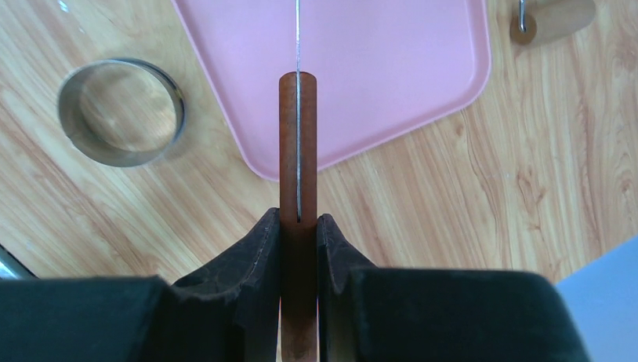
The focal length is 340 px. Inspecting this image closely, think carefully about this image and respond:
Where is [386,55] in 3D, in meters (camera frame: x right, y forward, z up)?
(0.054, 0.269, 0.101)

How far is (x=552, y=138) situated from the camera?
347 millimetres

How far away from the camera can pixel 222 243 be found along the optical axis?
289 mm

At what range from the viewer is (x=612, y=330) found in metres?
0.412

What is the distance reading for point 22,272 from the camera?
0.255 meters

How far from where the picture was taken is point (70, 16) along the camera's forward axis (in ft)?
0.682

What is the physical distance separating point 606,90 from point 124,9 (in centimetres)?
44.1

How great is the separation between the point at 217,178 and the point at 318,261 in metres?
0.198

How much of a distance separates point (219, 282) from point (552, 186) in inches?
16.03

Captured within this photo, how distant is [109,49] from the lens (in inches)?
8.64

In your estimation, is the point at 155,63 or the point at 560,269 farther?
the point at 560,269

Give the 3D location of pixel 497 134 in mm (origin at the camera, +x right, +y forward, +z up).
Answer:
(173, 327, 45)

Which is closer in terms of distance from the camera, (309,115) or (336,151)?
(309,115)

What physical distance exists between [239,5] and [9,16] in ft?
0.455

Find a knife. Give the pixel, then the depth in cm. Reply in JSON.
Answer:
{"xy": [297, 148], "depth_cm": 11.9}

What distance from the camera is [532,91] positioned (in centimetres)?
32.0

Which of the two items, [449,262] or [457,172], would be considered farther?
[449,262]

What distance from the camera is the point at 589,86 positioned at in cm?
33.6
